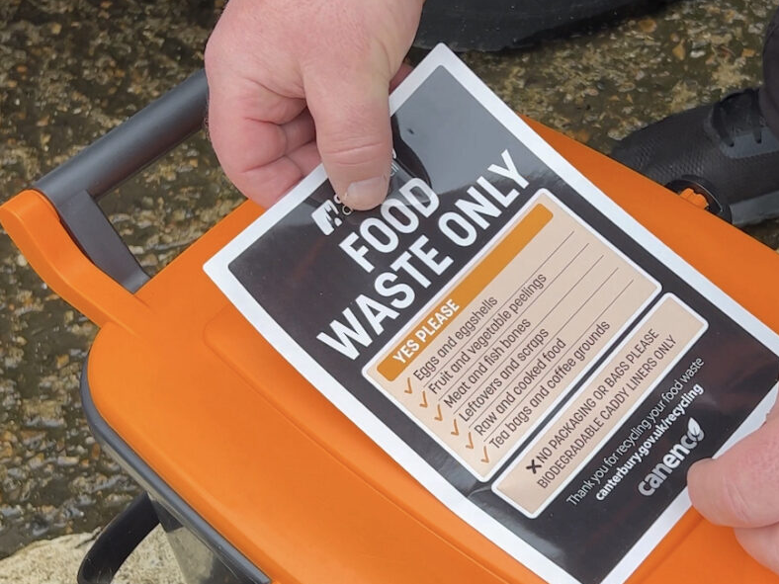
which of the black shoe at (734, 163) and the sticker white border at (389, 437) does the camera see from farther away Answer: the black shoe
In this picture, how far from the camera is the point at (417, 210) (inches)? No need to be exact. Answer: approximately 26 in
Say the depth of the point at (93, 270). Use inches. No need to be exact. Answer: approximately 27 in
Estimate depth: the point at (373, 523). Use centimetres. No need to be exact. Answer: approximately 63 cm
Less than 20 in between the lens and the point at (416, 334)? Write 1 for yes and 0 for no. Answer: 0
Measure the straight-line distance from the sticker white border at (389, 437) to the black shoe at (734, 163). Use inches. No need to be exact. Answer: approximately 17 in
